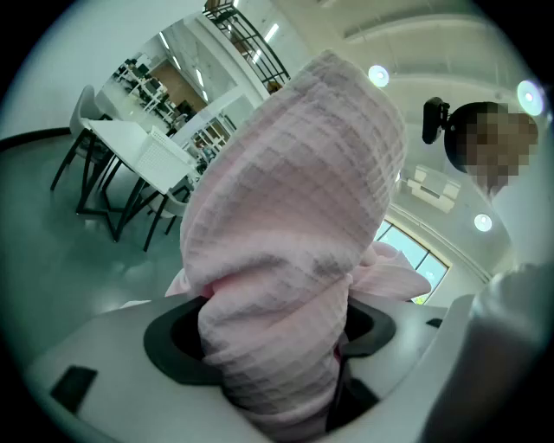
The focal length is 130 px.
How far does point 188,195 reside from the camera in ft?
4.353

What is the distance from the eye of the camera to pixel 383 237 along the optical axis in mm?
4282

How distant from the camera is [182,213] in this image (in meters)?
1.006

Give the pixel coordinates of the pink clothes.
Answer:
(285,226)

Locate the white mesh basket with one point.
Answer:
(164,156)
